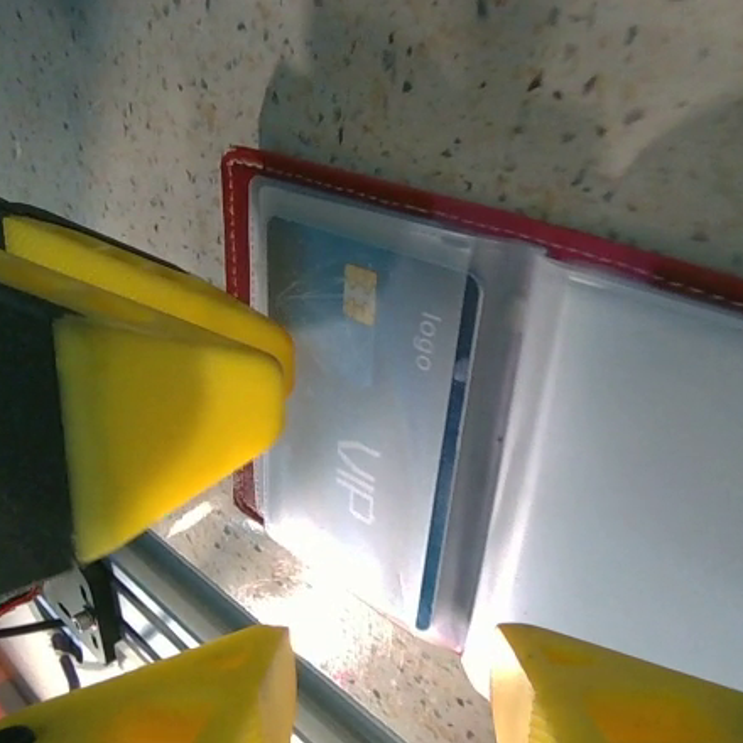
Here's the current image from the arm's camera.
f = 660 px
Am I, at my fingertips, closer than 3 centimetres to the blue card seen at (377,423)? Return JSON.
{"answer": false}
